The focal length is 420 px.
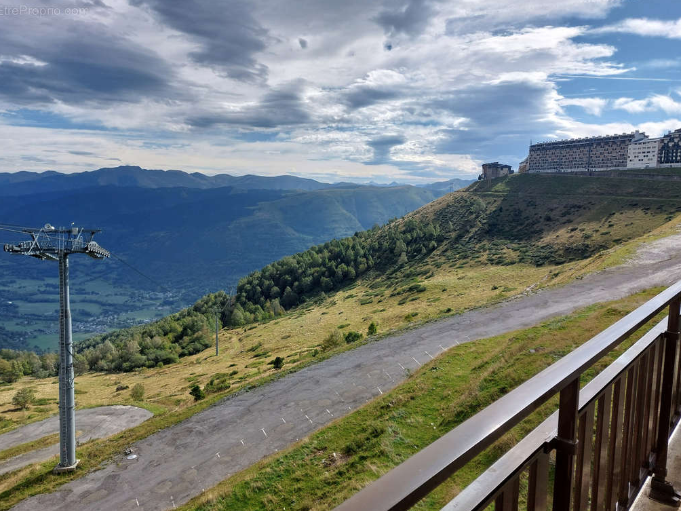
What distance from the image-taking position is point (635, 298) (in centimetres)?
2170

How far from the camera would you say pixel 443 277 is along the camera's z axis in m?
62.9

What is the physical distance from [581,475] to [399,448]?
1126 centimetres

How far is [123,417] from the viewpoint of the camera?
116 ft

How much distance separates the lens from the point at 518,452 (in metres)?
1.81

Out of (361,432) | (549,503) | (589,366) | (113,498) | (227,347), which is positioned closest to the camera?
(589,366)

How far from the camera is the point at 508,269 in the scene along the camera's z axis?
5767 cm

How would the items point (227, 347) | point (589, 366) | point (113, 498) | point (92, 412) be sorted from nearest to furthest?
1. point (589, 366)
2. point (113, 498)
3. point (92, 412)
4. point (227, 347)

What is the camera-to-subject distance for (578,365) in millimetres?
1961

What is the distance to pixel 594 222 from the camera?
70.2m

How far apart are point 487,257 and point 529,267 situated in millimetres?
11632

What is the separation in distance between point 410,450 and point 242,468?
27.5 feet

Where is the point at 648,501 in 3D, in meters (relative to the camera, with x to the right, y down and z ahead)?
(2.59, 2.08, 3.60)

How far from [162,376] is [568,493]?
65247mm

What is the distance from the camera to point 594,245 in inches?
2355

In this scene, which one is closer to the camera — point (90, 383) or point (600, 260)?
point (600, 260)

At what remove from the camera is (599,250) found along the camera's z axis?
57.8 metres

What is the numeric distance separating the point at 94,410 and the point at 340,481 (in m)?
35.1

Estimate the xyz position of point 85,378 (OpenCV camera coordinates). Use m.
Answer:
(-44.20, 21.29, 72.09)

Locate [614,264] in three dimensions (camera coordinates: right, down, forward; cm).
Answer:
(2203, 74, 3450)

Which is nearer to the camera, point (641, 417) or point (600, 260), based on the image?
point (641, 417)

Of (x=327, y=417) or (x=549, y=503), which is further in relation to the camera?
(x=327, y=417)

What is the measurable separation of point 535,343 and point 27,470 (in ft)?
95.5
